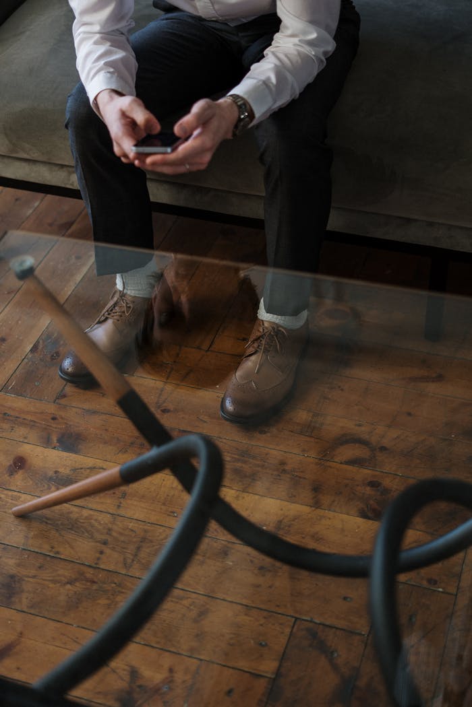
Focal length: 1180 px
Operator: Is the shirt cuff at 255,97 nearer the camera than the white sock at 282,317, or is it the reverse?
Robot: white sock
